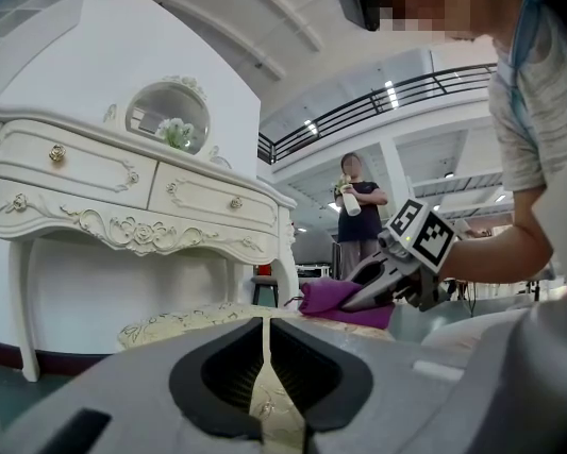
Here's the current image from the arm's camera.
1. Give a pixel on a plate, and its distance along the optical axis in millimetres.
no plate in view
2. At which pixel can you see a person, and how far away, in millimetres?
(359, 224), 1159 millimeters
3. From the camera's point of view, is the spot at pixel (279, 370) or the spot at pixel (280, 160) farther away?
spot at pixel (280, 160)
